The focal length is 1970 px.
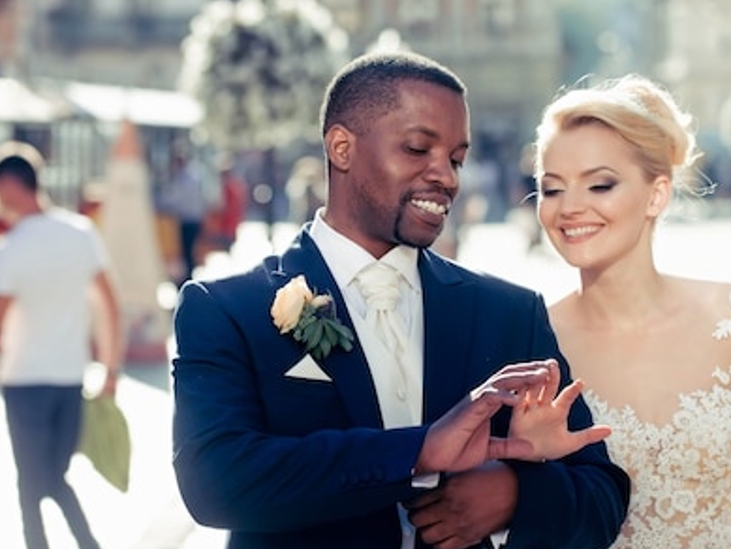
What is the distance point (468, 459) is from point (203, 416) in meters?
0.43

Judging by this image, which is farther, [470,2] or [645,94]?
[470,2]

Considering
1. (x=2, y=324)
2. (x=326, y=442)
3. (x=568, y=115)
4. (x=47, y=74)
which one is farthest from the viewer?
(x=47, y=74)

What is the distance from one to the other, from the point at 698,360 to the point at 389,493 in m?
1.46

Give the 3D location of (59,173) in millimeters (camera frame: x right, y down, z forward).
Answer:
(-3964, -1300, 25667)

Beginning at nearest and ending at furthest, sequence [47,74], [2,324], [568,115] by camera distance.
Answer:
1. [568,115]
2. [2,324]
3. [47,74]

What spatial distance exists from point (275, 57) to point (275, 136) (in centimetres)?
158

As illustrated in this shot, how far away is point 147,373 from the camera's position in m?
17.7

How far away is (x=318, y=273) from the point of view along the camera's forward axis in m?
3.24

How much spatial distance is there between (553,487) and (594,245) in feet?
3.43

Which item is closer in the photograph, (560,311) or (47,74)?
(560,311)

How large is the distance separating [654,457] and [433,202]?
3.99 ft

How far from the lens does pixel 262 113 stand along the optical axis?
97.7ft

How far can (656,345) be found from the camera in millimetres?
4199

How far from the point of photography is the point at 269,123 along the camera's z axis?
30.1m

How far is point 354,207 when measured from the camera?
325 cm

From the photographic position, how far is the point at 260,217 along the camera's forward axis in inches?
2182

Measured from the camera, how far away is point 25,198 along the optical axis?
25.8ft

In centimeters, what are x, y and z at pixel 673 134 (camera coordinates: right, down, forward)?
(63, -29, 401)

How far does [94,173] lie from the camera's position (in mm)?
27336

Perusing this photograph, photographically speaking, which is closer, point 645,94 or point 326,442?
point 326,442

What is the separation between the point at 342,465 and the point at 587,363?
54.8 inches

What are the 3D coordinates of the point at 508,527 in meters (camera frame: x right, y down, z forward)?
(0.22, 0.38, 2.98)
